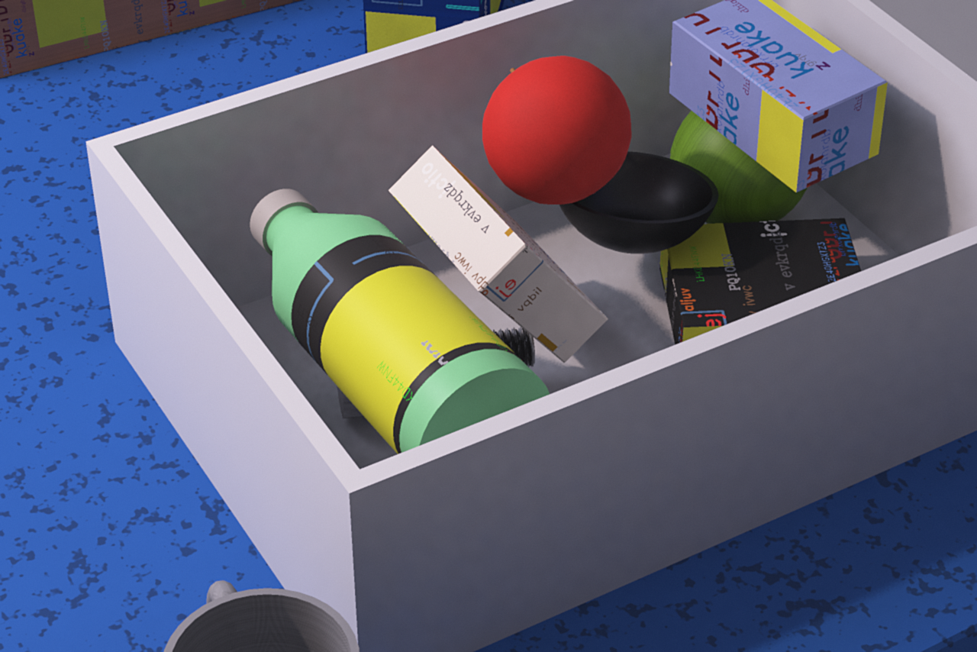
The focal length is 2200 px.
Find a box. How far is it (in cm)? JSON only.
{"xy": [777, 89], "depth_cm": 103.0}
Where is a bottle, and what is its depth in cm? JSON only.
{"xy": [385, 324], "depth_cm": 90.6}
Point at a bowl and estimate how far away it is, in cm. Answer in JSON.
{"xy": [646, 200], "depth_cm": 110.1}
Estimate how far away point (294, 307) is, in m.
0.951
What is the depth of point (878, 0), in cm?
298.4
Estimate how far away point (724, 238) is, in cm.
108.4
